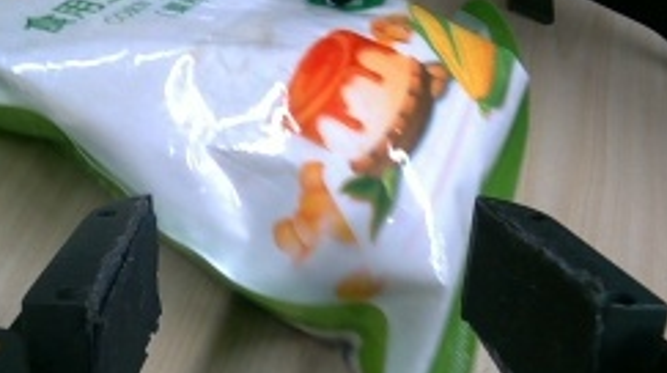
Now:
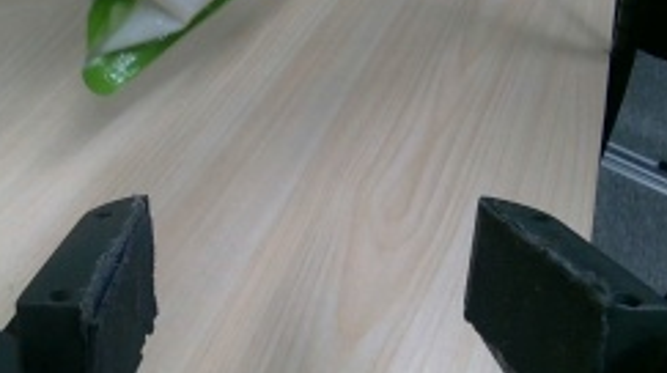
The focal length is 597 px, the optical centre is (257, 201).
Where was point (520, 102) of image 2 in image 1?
out of view
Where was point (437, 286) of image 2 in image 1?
out of view
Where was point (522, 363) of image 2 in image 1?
on the gripper
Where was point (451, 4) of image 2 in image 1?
hidden
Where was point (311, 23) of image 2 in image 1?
hidden
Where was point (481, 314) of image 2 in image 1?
on the gripper
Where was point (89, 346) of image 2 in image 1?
on the gripper
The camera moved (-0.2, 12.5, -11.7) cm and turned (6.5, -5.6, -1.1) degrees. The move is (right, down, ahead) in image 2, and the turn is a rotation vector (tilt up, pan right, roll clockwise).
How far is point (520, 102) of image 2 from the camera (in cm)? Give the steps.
Same point in image 1: out of view, so can't triangulate
Estimated depth ≈ 26.2 cm
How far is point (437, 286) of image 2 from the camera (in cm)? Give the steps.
Same point in image 1: out of view, so can't triangulate
Estimated depth ≈ 19.2 cm
